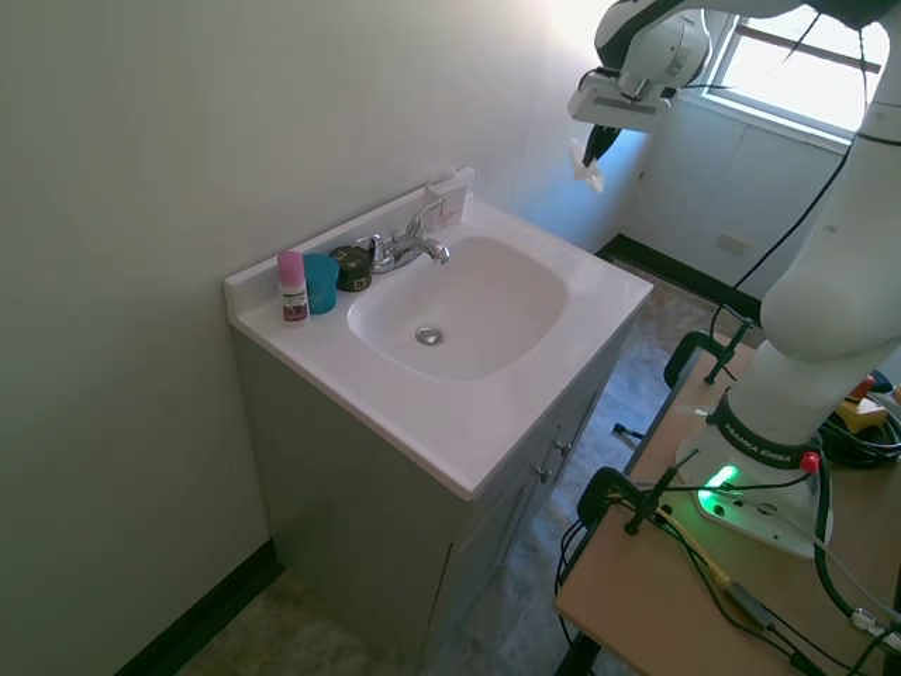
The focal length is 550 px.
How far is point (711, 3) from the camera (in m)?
0.720
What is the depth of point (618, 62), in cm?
88.2
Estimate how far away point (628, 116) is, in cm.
107.1
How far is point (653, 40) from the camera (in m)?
0.858
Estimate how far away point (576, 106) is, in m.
1.033
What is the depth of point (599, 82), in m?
1.014
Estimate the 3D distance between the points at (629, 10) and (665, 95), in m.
0.248
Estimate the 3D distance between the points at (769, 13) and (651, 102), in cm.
34.7
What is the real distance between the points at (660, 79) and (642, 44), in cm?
7.4
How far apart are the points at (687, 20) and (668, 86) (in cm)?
9.7
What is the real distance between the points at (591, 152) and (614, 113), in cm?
9.2
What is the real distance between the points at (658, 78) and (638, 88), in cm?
10.1
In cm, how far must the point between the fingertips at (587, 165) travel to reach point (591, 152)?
3.9
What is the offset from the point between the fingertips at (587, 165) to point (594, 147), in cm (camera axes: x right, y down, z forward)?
0.3, -2.3, -4.7
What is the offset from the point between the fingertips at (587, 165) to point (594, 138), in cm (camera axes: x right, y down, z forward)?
0.1, -3.7, -5.3
